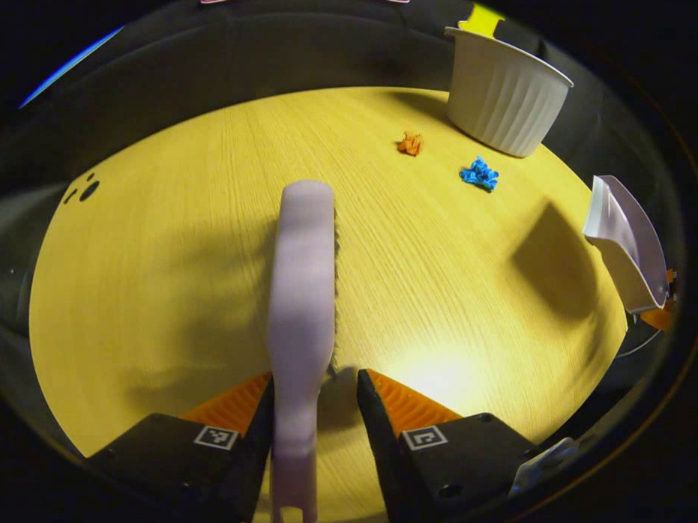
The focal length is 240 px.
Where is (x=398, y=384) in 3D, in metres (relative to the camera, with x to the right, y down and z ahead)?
(0.030, 0.077, 0.117)

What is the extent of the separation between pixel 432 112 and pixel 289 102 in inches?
9.91

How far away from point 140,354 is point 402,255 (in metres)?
0.24

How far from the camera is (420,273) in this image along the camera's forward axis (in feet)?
0.61

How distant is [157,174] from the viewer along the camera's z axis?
218 millimetres

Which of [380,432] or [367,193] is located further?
[367,193]

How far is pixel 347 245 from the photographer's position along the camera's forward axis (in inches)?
7.50

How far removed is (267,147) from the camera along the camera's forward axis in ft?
0.81

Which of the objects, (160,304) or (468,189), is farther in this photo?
(468,189)

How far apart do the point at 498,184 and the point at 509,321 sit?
7.54 inches

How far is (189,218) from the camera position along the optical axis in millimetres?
193

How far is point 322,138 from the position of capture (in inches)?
10.06

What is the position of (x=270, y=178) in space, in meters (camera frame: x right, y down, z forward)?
(-0.077, -0.096, 0.220)

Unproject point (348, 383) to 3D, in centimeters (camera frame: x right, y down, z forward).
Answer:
(0.2, 9.3, 14.3)

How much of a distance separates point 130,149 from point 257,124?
0.857 ft

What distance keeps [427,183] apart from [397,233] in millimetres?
84

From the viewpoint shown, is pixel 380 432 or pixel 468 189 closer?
pixel 380 432

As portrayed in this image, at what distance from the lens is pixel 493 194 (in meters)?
0.24

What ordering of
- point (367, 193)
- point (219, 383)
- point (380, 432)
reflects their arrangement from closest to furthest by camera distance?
1. point (380, 432)
2. point (219, 383)
3. point (367, 193)

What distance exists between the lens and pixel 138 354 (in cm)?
12.9

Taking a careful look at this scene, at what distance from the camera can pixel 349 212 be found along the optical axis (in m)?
0.21

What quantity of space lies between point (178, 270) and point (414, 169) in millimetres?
263

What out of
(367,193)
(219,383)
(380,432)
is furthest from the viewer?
(367,193)
